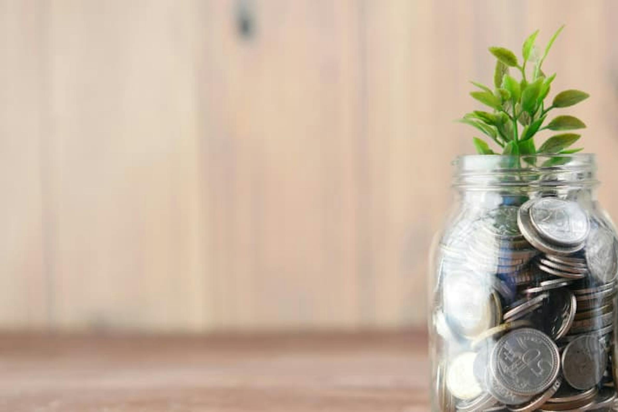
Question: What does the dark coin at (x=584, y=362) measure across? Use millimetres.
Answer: 22 mm

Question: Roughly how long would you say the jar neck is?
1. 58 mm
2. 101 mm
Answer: 1

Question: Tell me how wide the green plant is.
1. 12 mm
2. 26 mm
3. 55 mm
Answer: 3

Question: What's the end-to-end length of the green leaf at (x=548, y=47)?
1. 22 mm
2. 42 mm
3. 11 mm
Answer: 1

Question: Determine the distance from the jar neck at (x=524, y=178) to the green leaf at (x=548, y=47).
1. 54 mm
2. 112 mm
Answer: 1

